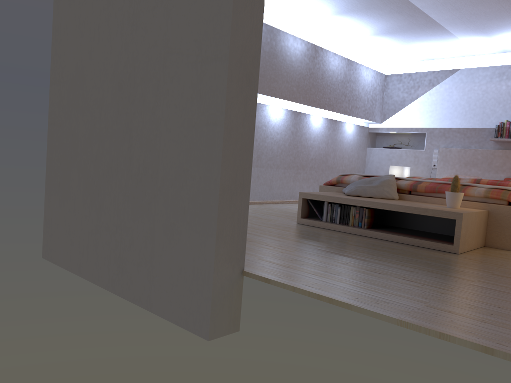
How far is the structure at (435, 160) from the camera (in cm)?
698.1
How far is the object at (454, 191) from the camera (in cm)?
366.5
